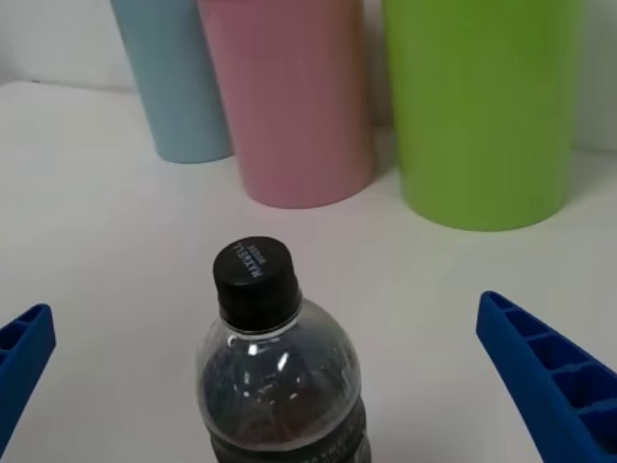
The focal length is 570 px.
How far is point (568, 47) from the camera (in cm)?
43.2
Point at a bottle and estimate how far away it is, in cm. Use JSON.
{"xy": [288, 439], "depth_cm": 21.2}
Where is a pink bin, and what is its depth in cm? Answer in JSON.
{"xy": [299, 76], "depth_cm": 51.4}
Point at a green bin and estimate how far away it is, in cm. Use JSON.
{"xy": [489, 76], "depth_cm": 42.7}
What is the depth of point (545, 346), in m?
0.118
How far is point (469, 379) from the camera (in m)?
0.361
